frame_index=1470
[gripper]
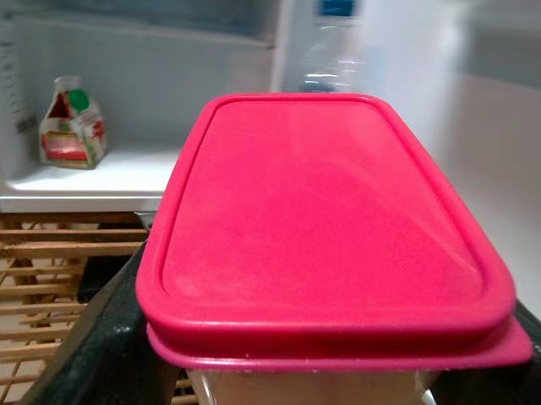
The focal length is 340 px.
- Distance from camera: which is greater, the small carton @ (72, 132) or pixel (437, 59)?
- The small carton @ (72, 132).
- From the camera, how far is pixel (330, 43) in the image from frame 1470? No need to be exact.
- 11 in.
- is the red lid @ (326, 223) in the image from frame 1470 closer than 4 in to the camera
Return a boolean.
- True
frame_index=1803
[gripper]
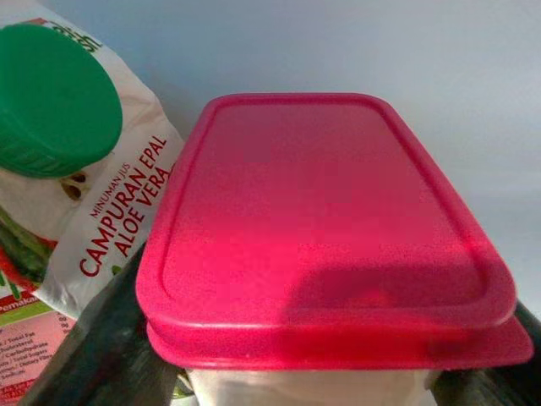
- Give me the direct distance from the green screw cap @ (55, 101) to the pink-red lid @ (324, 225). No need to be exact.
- 2 in.
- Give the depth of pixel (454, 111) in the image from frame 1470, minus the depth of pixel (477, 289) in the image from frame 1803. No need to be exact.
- 7 in.
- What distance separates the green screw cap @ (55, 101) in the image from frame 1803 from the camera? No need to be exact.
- 3 in.
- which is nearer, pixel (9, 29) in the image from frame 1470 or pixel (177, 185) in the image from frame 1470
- Pixel (177, 185) in the image from frame 1470.
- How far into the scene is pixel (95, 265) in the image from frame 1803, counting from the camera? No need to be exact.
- 3 in.
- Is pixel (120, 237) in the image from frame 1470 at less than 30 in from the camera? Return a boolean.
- True
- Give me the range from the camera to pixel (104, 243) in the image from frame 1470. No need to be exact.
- 16 in.
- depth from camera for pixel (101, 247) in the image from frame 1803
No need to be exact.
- 3 in.
